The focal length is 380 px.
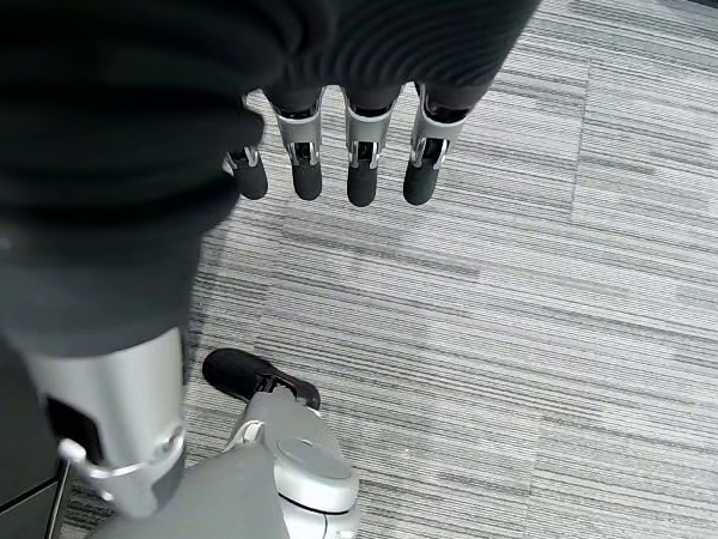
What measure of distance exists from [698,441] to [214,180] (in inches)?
30.23

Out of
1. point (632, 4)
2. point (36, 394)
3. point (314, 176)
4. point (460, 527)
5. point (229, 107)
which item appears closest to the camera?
point (229, 107)

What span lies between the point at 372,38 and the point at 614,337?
654mm

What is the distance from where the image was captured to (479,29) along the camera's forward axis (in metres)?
0.07

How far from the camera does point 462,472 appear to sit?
1.788 feet

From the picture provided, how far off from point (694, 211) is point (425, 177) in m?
0.67

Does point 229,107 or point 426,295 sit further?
point 426,295

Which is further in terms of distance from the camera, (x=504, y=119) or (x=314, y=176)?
(x=504, y=119)

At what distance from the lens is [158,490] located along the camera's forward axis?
0.304 feet

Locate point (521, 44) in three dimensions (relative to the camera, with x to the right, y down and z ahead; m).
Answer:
(0.269, -0.375, 0.670)

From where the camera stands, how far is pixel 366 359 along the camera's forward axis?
564 millimetres

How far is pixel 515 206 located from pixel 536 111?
0.544ft

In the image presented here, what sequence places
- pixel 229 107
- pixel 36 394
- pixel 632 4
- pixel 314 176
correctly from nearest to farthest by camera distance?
pixel 229 107 < pixel 314 176 < pixel 36 394 < pixel 632 4

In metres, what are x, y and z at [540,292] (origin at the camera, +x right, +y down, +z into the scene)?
(0.274, 0.036, 0.593)

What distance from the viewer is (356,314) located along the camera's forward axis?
0.57 meters

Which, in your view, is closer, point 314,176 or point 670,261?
point 314,176

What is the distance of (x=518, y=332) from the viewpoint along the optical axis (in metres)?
0.58

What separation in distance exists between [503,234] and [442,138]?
489 mm

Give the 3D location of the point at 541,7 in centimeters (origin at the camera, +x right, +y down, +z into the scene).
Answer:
(30.9, -44.4, 68.4)

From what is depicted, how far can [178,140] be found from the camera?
0.05 metres

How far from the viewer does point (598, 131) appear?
0.65 meters

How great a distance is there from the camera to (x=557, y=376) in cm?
57.3

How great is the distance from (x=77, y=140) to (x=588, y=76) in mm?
801
